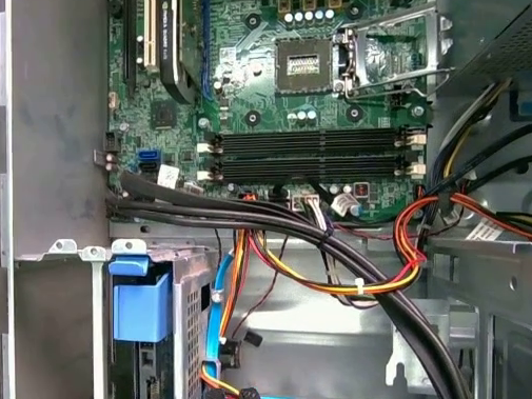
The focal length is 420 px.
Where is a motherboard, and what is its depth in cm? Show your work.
Position in the image: (274, 92)
Edges: (108, 89), (428, 104)
Apparent size = √((428 − 108)² + (104 − 89)²) = 320 px
Real size ≈ 24.6 cm
Depth = focal length × real size ÷ apparent size = 420 × 24.6 ÷ 320 = 32.3 cm
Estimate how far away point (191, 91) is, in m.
0.299
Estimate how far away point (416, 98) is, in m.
0.295
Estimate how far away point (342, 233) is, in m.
0.311
